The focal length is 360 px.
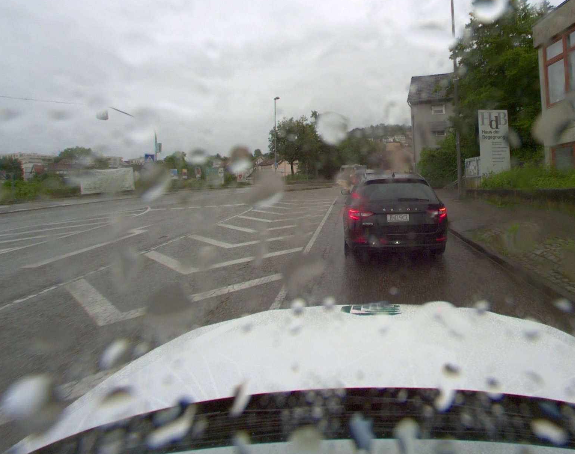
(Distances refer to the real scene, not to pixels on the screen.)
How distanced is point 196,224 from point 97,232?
238 cm

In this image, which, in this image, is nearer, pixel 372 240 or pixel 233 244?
pixel 372 240

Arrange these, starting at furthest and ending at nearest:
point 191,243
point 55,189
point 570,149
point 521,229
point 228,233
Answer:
point 55,189, point 570,149, point 228,233, point 191,243, point 521,229

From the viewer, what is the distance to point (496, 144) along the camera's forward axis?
13.5 m

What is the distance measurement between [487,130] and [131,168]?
89.7 feet

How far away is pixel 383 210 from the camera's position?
5.23 meters

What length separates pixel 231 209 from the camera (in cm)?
1548

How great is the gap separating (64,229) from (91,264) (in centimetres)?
567

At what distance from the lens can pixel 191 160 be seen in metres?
38.3

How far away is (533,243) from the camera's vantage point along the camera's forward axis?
5.33 metres

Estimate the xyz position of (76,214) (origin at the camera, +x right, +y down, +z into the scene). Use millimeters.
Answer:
(-7617, -637, 15744)

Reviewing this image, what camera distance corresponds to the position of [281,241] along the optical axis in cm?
834

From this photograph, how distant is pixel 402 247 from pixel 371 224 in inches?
22.6

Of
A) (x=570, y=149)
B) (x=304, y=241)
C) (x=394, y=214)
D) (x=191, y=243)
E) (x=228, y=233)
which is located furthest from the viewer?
(x=570, y=149)

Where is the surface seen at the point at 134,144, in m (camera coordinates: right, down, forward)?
(-12.03, -6.84, 32.26)

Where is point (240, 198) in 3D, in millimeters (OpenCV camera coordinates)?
(-2384, -1668, 21435)

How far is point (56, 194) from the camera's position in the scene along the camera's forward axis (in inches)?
1199

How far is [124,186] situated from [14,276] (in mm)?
26448

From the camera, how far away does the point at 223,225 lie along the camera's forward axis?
11.0m

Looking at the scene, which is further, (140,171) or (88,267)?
(140,171)

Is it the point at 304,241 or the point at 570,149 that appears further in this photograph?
the point at 570,149

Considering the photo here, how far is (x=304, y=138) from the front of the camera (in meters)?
44.4

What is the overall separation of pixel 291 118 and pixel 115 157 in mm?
19682
